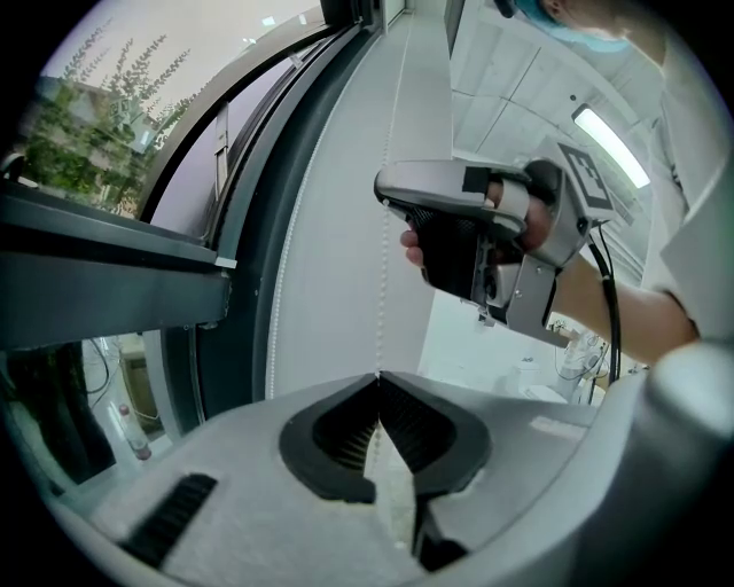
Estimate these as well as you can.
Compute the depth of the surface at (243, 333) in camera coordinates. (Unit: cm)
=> 21.0 centimetres
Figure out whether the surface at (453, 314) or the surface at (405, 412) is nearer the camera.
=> the surface at (405, 412)
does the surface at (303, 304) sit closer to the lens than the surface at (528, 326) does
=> no
